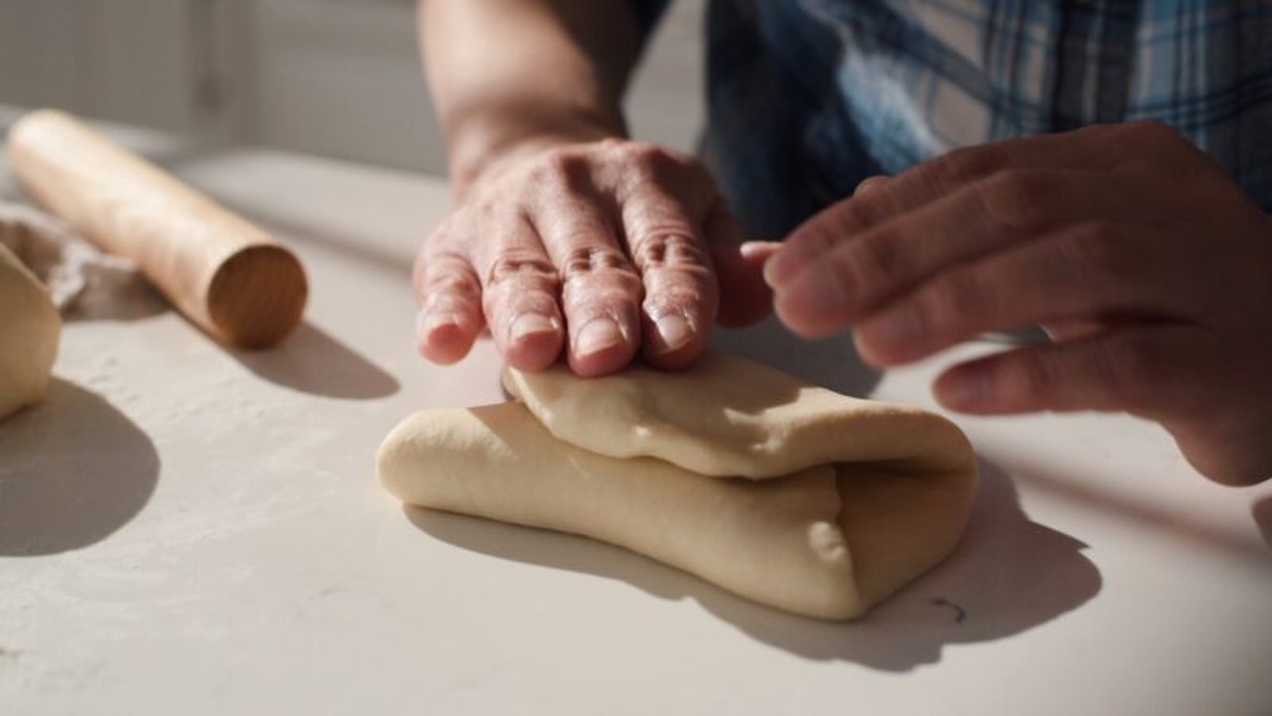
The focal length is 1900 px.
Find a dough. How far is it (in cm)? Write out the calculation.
Position in the image: (708, 474)
Endpoints: (388, 436), (965, 508)
Size in pixels = √((965 - 388)² + (508 - 436)²) = 581 px
Real size ≈ 16.0 cm
Depth = focal length × real size / size in pixels = 1900 × 16.0 / 581 = 52.3 cm
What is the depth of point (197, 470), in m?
0.573
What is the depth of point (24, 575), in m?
0.514
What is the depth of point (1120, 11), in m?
0.697
